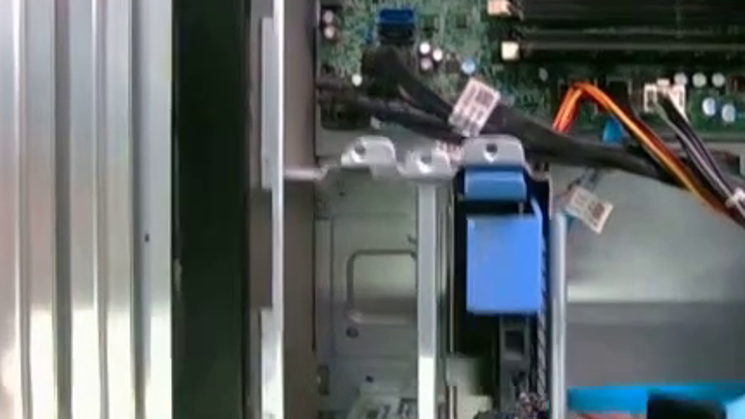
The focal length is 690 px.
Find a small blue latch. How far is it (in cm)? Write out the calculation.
Pixel: (506, 246)
Opposite edges: (502, 169), (507, 315)
Span in the image = √((507 - 502)² + (315 - 169)²) = 146 px
Actual span ≈ 4.0 cm
Depth = focal length × actual span / span in the image = 690 × 4.0 / 146 = 18.9 cm
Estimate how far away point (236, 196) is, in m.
0.172
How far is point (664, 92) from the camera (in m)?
0.308
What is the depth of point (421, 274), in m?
0.194
